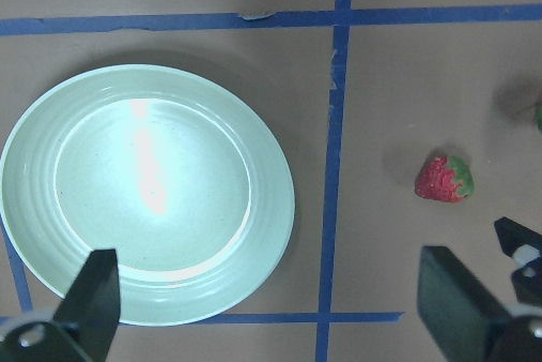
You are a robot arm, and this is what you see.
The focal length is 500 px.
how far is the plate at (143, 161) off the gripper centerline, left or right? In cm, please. 7.5 to the left
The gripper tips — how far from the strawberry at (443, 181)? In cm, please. 20.5
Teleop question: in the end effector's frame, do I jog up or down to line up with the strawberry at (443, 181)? down
